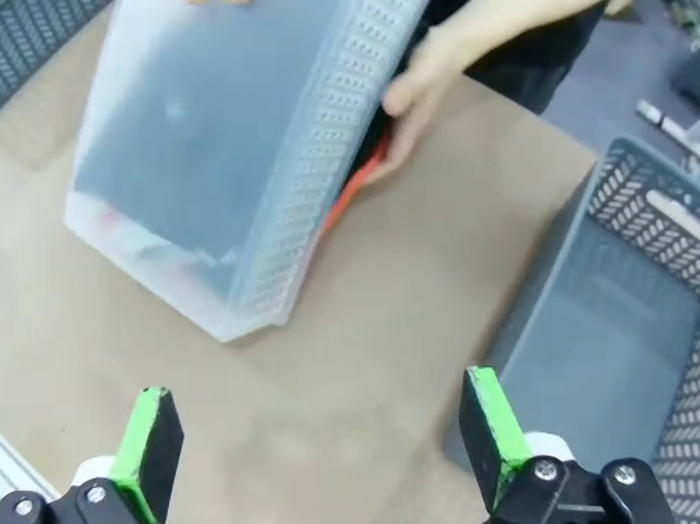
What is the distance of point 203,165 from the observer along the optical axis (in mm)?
324

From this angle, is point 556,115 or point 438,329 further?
point 556,115

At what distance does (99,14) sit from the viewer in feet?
1.83

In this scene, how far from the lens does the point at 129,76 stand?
327mm

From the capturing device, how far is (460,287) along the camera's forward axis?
1.485ft

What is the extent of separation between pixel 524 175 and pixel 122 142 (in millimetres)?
386

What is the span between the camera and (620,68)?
1.81 m

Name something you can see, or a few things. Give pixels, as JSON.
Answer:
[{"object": "see-through box", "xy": [315, 168]}]

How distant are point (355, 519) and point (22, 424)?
312 millimetres

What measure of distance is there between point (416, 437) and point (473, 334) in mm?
104

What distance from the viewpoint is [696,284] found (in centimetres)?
45.4

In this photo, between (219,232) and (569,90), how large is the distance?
1.78 metres

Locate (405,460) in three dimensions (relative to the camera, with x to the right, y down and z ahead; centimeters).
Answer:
(4.7, 16.5, 39.6)

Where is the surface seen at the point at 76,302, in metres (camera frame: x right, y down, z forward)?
(-0.255, 0.038, 0.423)

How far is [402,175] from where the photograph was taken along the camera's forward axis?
49.0cm

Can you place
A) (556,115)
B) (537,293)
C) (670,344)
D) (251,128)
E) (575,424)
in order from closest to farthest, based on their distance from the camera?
(251,128) < (537,293) < (575,424) < (670,344) < (556,115)

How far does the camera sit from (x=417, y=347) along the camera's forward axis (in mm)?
431
